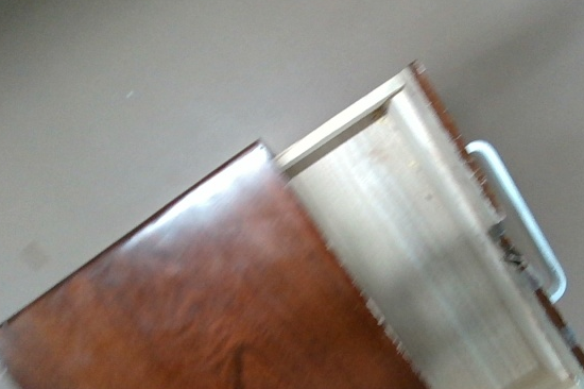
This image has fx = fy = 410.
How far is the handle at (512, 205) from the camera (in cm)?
37.7
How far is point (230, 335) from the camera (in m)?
0.307
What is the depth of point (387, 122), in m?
0.376
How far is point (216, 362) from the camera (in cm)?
31.0
